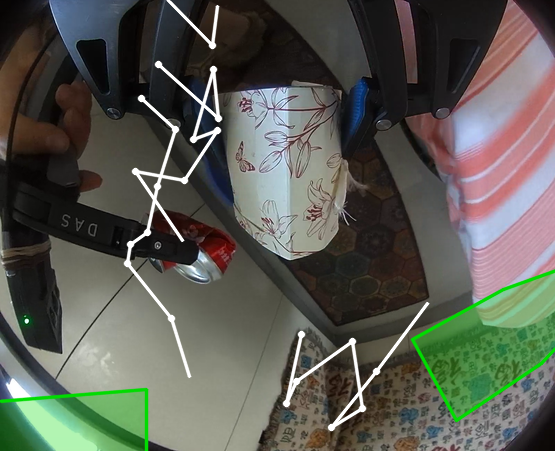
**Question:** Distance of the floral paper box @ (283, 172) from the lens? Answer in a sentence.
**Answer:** The camera is 86 millimeters from the floral paper box @ (283, 172).

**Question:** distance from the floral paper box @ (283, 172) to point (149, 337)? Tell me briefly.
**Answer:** About 447 millimeters apart.

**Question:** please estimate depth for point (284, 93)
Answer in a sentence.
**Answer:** I'd say 69 millimeters.

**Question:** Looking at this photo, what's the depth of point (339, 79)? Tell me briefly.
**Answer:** Looks like 443 millimeters.

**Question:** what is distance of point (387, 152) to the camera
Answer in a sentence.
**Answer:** I'd estimate 514 millimeters.

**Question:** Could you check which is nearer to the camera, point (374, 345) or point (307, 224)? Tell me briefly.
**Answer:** Closer: point (307, 224)

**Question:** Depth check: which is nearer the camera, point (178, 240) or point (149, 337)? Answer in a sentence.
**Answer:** Point (178, 240) is the nearer one.

